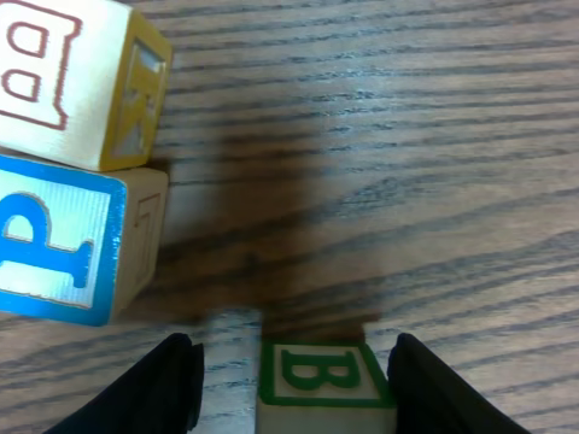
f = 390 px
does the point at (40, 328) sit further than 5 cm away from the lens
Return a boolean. true
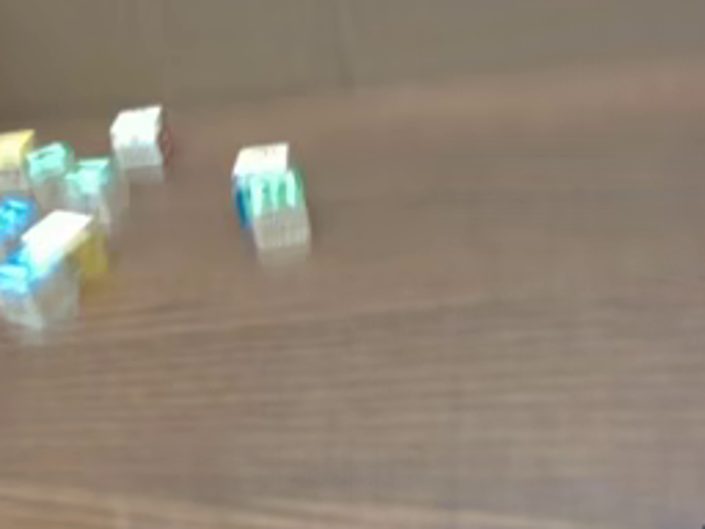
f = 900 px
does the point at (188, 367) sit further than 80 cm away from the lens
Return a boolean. false
